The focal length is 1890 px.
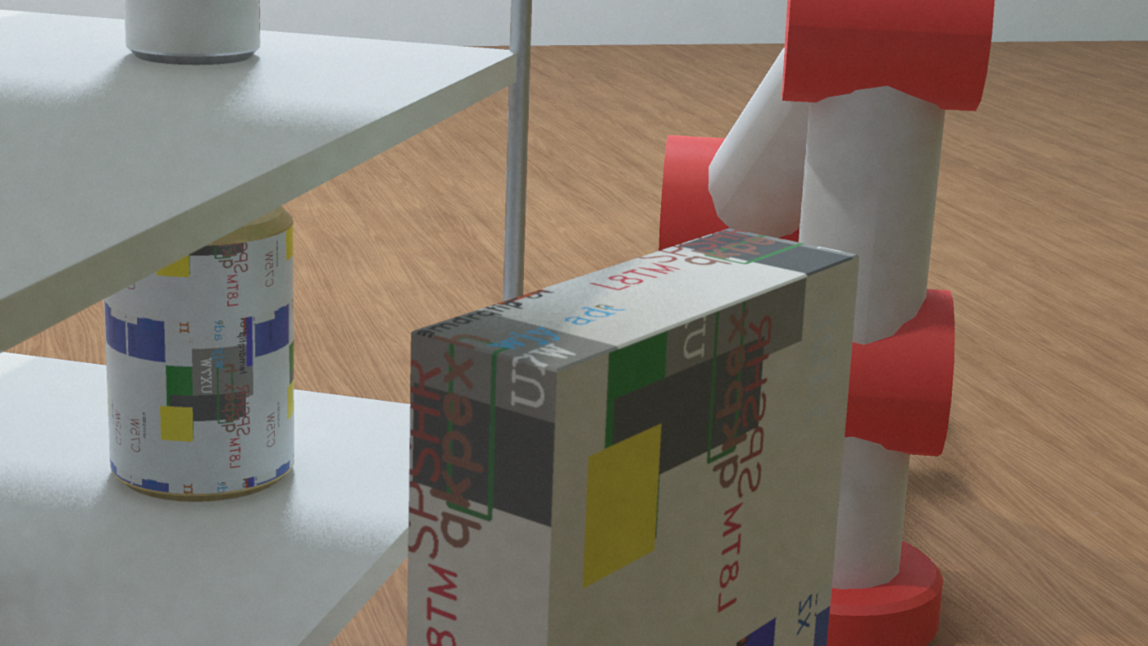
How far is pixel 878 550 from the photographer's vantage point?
1.028 metres

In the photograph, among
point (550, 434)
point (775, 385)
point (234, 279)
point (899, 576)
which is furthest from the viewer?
point (899, 576)

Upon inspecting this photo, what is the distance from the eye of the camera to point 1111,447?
1363 millimetres

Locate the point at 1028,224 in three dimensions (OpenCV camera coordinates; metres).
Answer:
(0.484, -0.105, 2.016)

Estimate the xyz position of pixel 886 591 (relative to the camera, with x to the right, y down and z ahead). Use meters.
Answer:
(0.170, 0.146, 1.028)

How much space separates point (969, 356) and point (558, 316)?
3.383ft

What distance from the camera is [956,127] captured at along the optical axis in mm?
2537

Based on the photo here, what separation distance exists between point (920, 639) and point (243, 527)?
0.450 m

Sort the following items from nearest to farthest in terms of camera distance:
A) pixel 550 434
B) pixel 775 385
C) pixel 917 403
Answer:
pixel 550 434 → pixel 775 385 → pixel 917 403

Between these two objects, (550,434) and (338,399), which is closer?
(550,434)

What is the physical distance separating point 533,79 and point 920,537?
1680 mm

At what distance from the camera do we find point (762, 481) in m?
0.645

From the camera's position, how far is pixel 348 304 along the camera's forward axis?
5.364 ft

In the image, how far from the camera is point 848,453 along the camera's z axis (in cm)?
100.7

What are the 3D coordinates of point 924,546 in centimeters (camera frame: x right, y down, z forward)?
(21.8, 13.9, 117.8)

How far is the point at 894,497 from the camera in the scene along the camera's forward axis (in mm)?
1024

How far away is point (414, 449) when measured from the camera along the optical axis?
22.55 inches

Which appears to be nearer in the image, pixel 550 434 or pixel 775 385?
pixel 550 434

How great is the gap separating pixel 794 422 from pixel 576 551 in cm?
12.6

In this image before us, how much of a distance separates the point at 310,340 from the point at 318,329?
0.032 meters

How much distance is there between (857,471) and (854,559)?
0.167 feet

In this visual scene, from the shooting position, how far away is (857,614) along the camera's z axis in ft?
3.304

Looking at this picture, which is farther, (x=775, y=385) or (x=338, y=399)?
(x=338, y=399)
